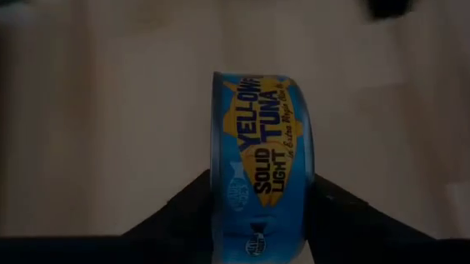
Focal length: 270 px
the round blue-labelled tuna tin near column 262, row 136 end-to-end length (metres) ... 0.068
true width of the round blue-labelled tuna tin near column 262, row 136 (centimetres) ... 3.3
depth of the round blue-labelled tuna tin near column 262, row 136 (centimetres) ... 8.7
